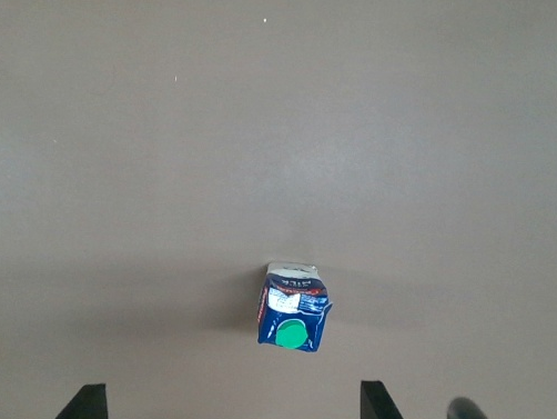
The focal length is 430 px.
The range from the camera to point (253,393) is 0.655 m.
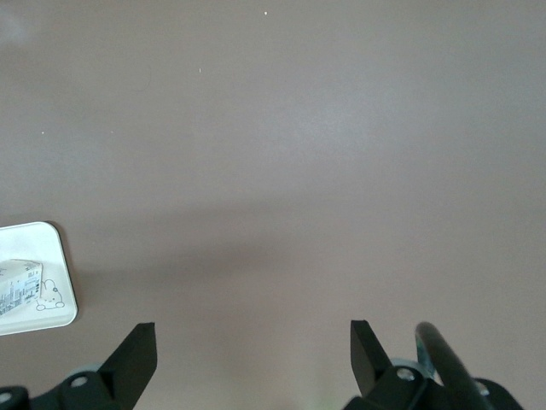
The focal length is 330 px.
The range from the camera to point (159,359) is 0.693 m.
